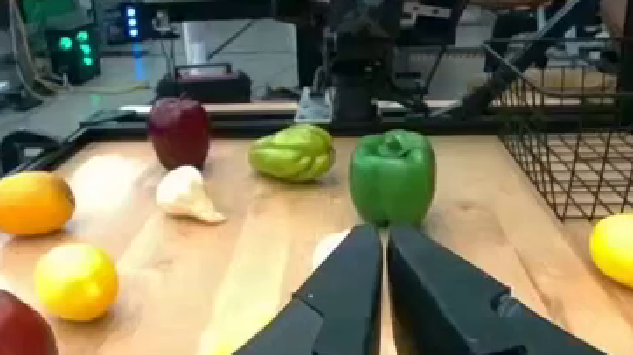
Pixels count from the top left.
Q: In the wrist-mounted camera's picture, how far above or below the tool's aim does the yellow lemon at (x=76, y=271) appear?
A: 14.5 cm down
Q: Is the gripper currently to the right of the pepper at (x=394, y=156), so that it must move left? Answer yes or no.
A: no
Q: What's the left-right separation from the fingertips to the yellow lemon at (x=76, y=271)?
A: 18.4 cm to the left
Q: Does the garlic at (x=180, y=191) appear on the left or right relative to the tool tip?
A: left
Q: how far ahead along the gripper direction is the pepper at (x=394, y=156)
A: 36.1 cm
